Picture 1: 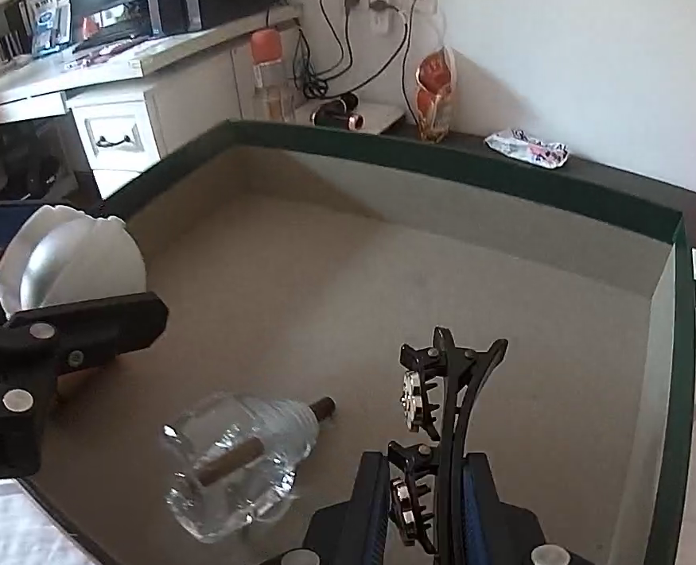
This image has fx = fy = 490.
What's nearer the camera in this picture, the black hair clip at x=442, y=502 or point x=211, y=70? The black hair clip at x=442, y=502
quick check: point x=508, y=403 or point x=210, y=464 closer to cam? Point x=210, y=464
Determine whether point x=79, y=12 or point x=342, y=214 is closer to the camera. Point x=342, y=214
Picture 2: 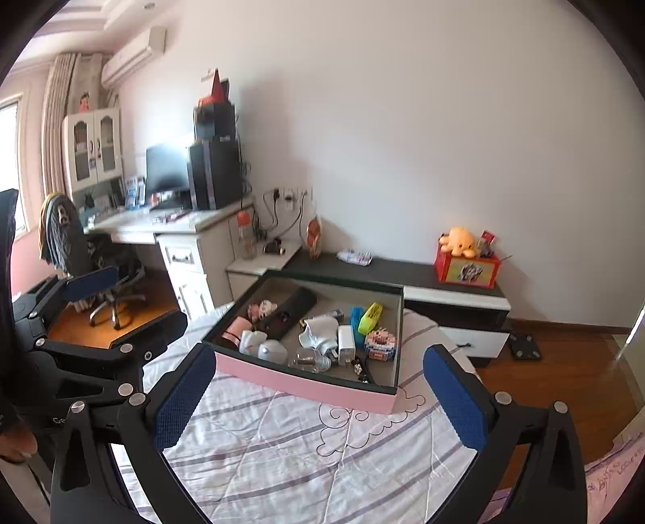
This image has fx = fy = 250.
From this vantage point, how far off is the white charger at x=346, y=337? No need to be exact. 359 millimeters
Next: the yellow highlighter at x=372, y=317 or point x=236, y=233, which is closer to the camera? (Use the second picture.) The yellow highlighter at x=372, y=317
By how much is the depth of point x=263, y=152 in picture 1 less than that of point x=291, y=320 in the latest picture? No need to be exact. 128 millimeters
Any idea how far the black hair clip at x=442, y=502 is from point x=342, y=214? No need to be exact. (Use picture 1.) 226 millimeters
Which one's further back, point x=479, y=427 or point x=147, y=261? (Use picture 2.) Point x=147, y=261
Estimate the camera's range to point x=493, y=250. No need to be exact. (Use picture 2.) 1191 millimeters
